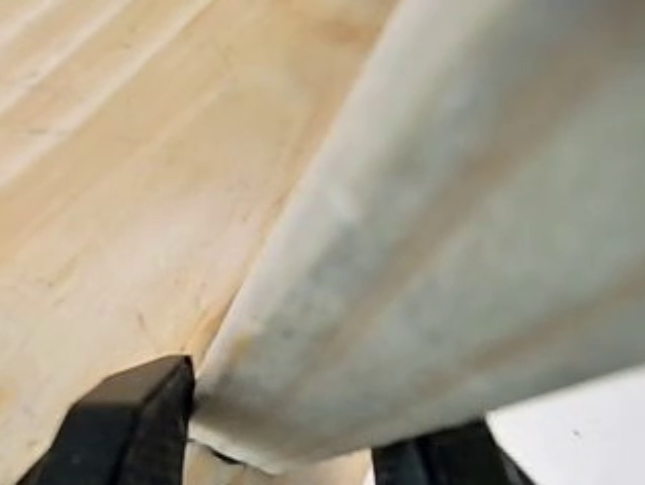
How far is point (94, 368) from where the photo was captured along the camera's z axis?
0.11 metres

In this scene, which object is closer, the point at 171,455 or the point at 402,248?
the point at 402,248

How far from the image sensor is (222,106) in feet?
0.50

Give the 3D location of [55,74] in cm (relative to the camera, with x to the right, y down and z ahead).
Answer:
(-6.5, -4.1, 15.0)

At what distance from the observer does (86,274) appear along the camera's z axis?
0.391 feet

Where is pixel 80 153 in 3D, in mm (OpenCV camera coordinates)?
(-54, -20, 136)

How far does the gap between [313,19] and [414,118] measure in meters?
0.14

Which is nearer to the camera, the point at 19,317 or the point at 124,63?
the point at 19,317

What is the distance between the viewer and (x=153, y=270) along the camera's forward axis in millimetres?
122

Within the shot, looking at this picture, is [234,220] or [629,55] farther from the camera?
[234,220]

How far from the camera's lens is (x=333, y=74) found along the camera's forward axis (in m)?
0.16

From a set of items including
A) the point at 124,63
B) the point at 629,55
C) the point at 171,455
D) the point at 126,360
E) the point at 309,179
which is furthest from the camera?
the point at 124,63

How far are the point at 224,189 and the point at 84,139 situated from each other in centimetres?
3.5

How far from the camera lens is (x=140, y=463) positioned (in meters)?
0.07

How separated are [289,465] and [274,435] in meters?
0.01

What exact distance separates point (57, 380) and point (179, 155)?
0.193ft

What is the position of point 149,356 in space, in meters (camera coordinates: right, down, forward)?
(-0.033, 0.021, 0.111)

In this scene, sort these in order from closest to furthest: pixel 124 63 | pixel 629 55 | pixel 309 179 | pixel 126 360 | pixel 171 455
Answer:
pixel 629 55
pixel 309 179
pixel 171 455
pixel 126 360
pixel 124 63

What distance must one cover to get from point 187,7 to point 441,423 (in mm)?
144

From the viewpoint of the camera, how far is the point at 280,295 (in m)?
0.06

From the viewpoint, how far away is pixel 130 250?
0.407 ft

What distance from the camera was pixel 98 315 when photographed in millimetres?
115

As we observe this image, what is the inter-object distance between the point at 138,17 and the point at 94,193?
0.197 ft
